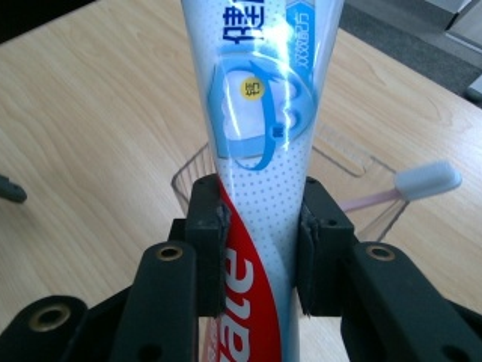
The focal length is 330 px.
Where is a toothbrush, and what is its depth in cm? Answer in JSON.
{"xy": [428, 180], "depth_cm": 16.0}
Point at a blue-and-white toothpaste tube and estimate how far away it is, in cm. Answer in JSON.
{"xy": [262, 41], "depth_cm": 7.5}
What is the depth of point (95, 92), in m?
0.377
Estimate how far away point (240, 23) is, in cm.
7.4
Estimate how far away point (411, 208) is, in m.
0.298
